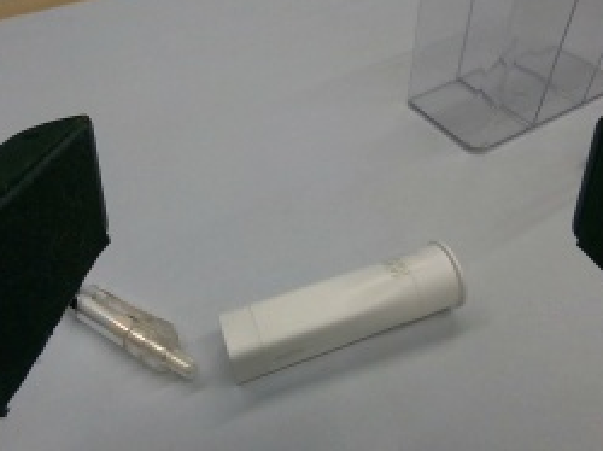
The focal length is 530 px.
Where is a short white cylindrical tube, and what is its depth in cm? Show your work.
Position in the image: (341, 309)
Edge pixels: (227, 350), (458, 273)
Apparent size = √((458 − 227)² + (350 − 273)²) = 243 px
Physical size ≈ 8.7 cm
Distance from the camera = focal length × physical size ÷ apparent size = 530 × 8.7 ÷ 243 = 19.0 cm
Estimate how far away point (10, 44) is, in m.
0.38
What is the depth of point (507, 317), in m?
0.20
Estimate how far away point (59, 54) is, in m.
0.36
